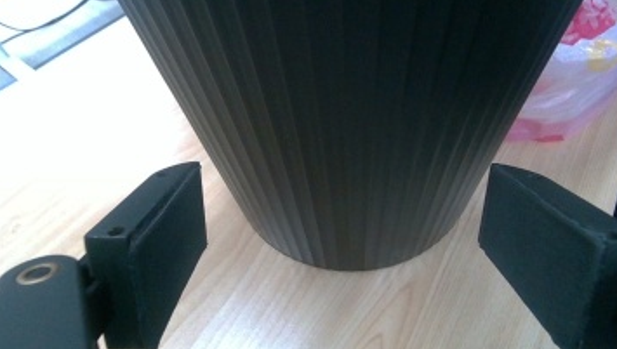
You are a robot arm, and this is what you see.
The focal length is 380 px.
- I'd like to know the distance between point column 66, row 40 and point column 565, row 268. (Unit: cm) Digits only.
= 205.5
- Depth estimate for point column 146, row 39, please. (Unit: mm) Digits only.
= 144
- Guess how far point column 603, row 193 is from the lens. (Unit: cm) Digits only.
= 28.2
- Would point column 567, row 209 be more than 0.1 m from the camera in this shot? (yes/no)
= No
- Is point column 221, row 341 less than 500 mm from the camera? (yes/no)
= Yes
